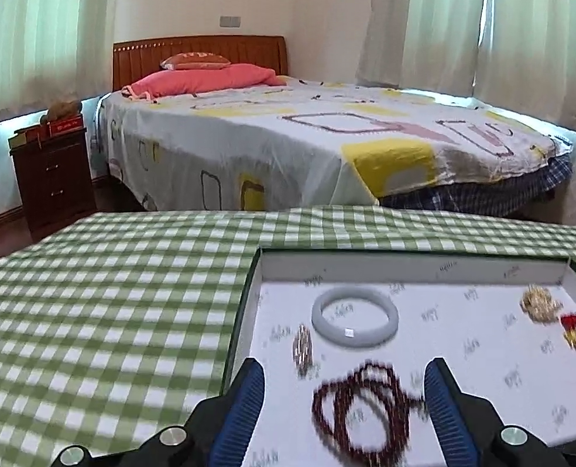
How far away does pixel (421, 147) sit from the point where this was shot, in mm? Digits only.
605
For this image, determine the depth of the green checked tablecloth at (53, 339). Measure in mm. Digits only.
260
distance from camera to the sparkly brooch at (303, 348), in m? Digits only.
0.253
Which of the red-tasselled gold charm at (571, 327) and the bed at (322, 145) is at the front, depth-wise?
red-tasselled gold charm
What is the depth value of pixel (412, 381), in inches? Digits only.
8.6
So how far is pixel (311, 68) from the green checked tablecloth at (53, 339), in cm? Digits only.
270.4
